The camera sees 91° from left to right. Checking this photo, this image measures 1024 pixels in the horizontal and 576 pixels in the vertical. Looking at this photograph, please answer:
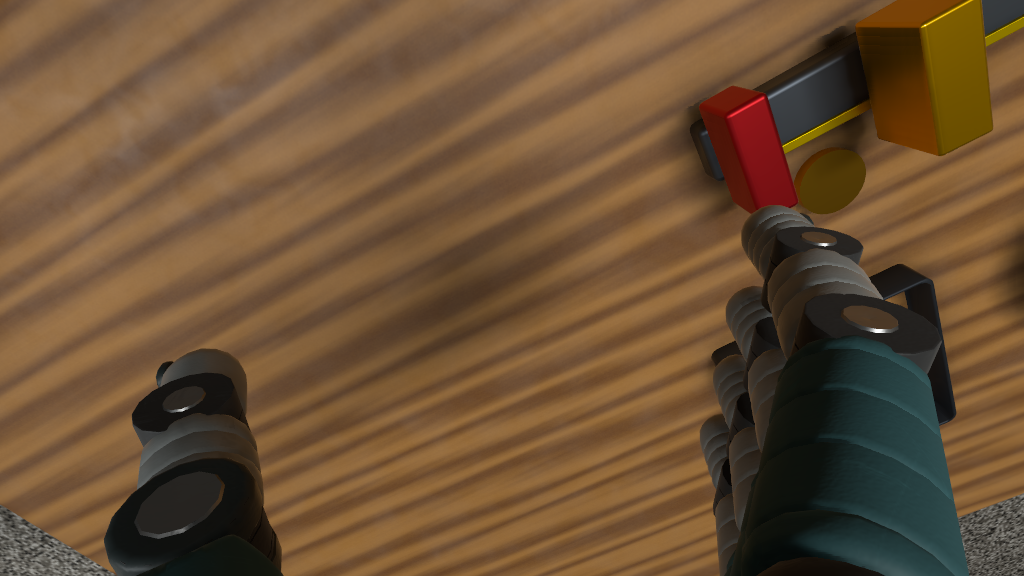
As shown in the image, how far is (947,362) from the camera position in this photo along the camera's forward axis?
500mm

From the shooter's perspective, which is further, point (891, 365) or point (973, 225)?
point (973, 225)

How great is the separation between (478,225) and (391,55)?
0.481ft

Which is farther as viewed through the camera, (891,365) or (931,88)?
(931,88)

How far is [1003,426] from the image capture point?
595 millimetres

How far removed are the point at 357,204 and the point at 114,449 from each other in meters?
0.38

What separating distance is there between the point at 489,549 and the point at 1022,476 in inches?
26.84

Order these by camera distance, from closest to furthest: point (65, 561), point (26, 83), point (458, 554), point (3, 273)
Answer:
point (26, 83) < point (3, 273) < point (458, 554) < point (65, 561)

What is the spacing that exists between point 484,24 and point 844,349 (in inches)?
14.28

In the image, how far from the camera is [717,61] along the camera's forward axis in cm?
38.7

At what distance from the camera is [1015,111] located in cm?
42.0

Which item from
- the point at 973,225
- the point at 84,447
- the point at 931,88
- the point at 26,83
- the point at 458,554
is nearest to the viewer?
the point at 931,88

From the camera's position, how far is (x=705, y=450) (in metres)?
0.15

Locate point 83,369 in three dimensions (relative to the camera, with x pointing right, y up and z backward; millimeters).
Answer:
(-405, -77, -477)

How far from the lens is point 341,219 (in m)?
0.43

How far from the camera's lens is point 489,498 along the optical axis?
59.5 centimetres

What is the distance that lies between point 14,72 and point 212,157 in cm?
13.5

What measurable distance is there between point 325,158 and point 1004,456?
843 millimetres

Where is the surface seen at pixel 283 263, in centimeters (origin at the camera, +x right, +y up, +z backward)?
(-19.9, 2.1, -44.1)

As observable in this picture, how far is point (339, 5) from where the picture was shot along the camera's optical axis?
35.4cm

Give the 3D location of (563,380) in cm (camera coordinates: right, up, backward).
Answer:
(5.3, -9.5, -52.1)

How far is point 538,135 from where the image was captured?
0.40 metres

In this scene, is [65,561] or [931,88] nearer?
[931,88]
